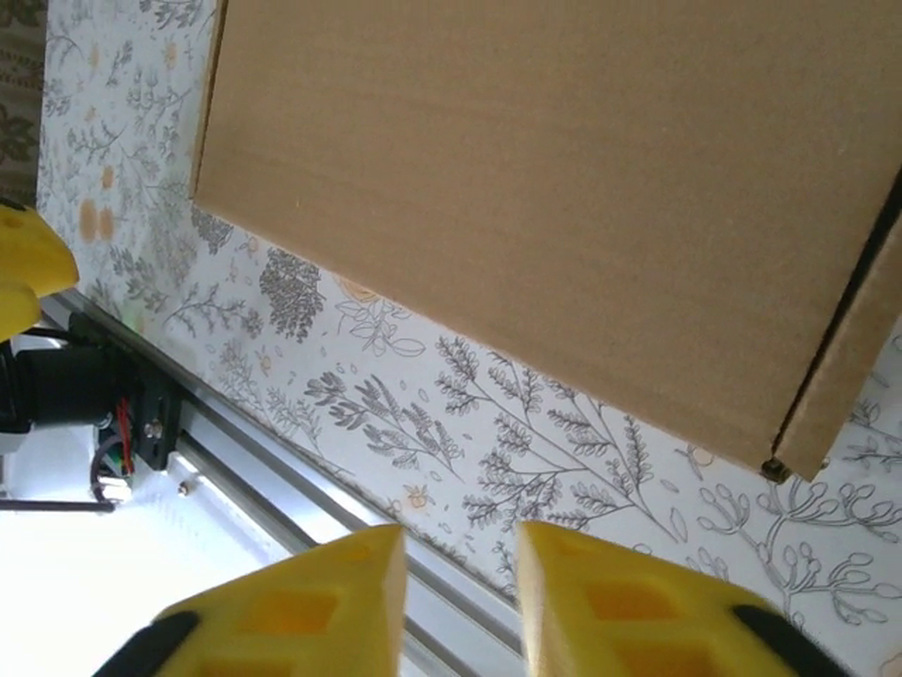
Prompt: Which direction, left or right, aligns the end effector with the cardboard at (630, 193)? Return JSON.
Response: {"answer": "right"}

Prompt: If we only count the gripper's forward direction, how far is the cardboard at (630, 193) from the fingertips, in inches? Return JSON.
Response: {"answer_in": 2.9}

